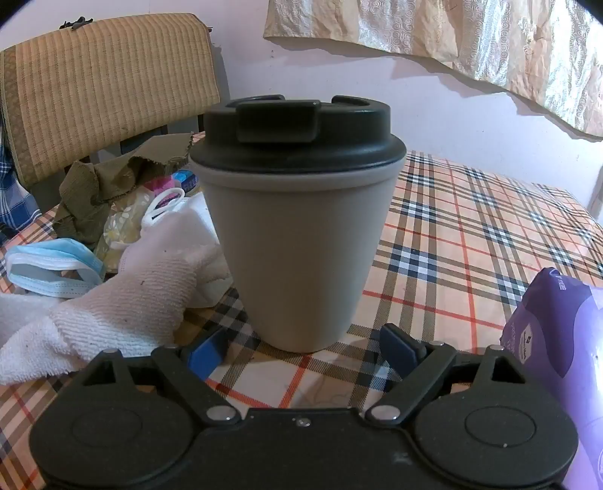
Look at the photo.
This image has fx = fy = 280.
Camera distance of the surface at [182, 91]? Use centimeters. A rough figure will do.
It's about 71 centimeters away.
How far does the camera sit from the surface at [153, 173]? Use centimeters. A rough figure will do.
It's 18 centimeters away.
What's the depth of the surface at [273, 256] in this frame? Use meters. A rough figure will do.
0.10 meters, roughly.
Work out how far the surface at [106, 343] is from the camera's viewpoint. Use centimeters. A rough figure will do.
It's roughly 10 centimeters from the lens.
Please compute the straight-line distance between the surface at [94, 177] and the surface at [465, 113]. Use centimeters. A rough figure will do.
approx 94 centimeters
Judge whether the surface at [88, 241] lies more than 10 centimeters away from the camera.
yes
